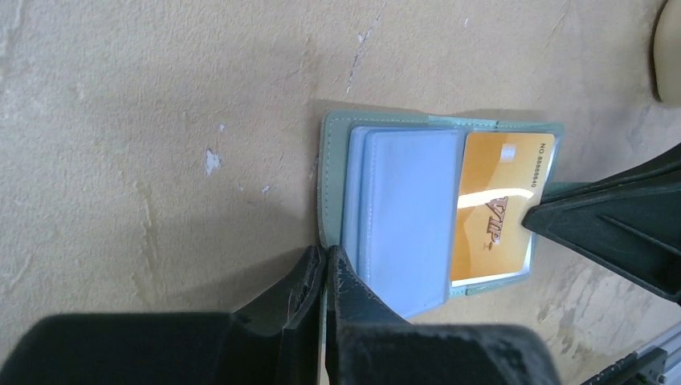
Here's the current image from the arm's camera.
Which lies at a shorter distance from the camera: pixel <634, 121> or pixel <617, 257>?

pixel <617, 257>

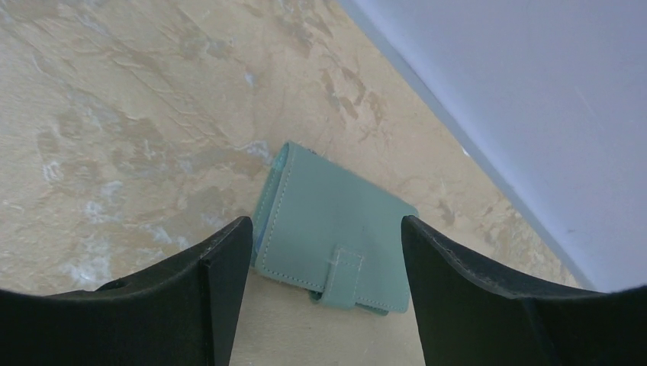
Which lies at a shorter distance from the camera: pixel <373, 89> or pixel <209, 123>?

pixel <209, 123>

